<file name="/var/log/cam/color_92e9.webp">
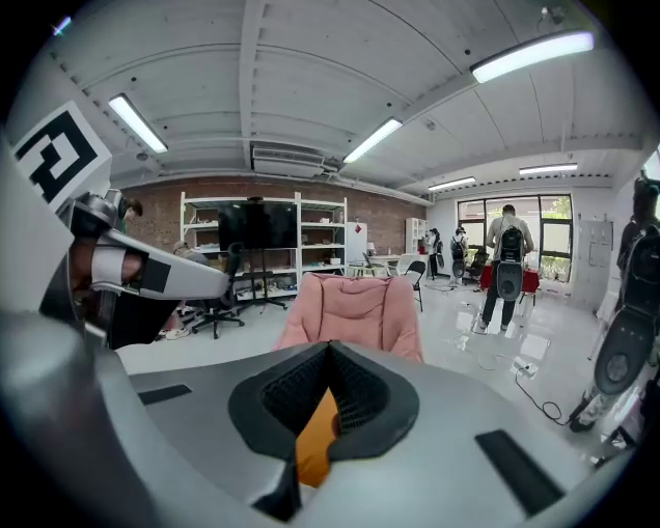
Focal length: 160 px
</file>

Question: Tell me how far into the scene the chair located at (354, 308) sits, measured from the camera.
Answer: Approximately 2.8 feet.

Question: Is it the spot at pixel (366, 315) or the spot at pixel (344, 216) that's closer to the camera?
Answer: I'd say the spot at pixel (366, 315).

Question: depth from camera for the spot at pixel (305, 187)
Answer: Roughly 11.0 feet.

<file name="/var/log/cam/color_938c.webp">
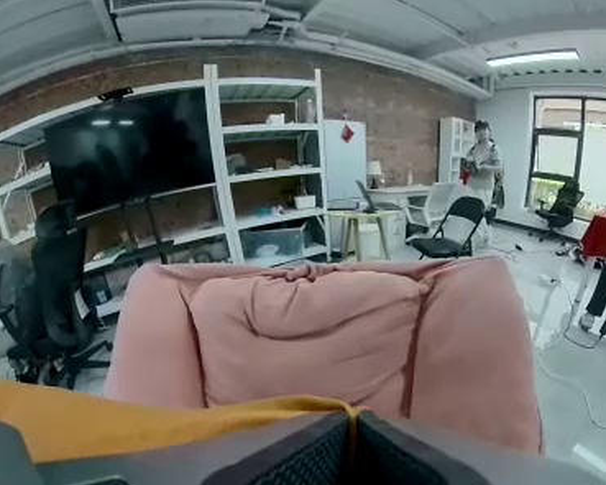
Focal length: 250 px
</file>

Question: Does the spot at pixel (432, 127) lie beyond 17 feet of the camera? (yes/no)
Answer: no

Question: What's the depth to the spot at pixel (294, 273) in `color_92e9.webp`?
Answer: Somewhere near 11.1 feet.

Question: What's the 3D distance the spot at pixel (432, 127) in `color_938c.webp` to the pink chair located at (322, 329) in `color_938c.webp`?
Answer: About 15.0 feet apart.

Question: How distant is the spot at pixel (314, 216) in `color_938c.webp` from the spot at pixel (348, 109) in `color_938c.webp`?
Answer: Roughly 5.1 feet in a straight line.

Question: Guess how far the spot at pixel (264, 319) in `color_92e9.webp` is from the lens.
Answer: The depth is 7.0 feet.

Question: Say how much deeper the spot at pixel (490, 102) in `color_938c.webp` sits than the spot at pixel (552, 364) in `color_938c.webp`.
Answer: Just about 9.4 feet.

